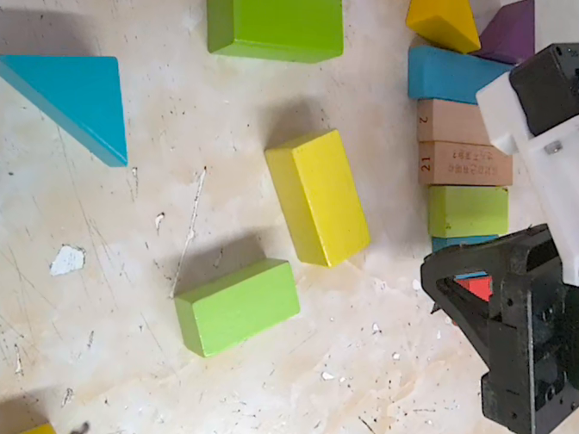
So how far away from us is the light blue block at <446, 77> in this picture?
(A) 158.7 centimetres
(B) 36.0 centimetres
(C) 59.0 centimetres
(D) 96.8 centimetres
B
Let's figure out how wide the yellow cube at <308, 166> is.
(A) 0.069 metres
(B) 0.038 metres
B
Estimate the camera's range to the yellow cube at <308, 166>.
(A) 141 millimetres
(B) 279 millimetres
B
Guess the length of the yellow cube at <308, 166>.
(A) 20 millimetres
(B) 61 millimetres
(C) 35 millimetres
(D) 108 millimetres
B
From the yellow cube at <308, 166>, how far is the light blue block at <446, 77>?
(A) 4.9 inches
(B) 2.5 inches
A
